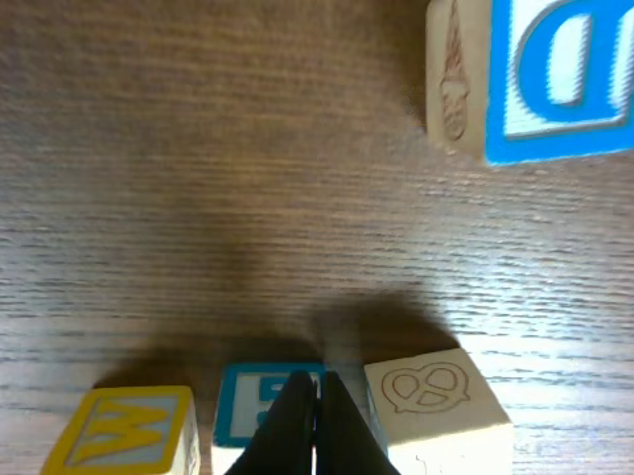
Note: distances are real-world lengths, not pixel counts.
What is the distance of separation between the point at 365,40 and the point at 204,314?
79 millimetres

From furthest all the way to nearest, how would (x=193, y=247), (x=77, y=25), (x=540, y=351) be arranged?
(x=540, y=351)
(x=193, y=247)
(x=77, y=25)

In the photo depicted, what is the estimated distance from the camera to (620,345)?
13.3 centimetres

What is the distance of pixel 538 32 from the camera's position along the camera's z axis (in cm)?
6.8

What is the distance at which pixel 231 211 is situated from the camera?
4.16 inches

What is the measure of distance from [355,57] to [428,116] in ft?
0.071

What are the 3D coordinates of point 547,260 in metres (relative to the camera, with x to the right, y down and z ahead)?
(0.064, 0.006, 0.119)

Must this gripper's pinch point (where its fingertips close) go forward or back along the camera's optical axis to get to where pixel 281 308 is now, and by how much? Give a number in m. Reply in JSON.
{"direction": "forward", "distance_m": 0.022}

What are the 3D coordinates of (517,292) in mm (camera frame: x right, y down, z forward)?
(57, 16, 122)

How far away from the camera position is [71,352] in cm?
11.6

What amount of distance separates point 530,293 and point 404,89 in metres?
0.069

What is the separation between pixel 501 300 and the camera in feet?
0.403

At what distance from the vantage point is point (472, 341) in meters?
0.127

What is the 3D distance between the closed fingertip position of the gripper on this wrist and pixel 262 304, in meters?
0.030

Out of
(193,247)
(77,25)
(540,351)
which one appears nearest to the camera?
(77,25)

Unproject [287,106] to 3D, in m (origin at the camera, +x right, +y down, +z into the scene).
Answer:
(-0.007, -0.030, 0.098)

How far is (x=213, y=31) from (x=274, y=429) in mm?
80

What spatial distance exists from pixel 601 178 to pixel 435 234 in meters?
0.046

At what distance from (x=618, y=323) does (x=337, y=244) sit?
3.61 inches

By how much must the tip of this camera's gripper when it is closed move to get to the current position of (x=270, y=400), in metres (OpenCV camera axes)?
(-0.011, 0.008, 0.017)

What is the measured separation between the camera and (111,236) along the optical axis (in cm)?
10.5

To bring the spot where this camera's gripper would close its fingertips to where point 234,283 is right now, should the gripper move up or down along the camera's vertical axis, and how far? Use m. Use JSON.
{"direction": "up", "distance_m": 0.022}

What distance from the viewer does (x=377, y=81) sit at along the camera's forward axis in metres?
0.098

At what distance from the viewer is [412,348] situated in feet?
0.413

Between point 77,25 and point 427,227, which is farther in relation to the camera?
point 427,227

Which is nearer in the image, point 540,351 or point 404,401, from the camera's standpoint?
point 404,401
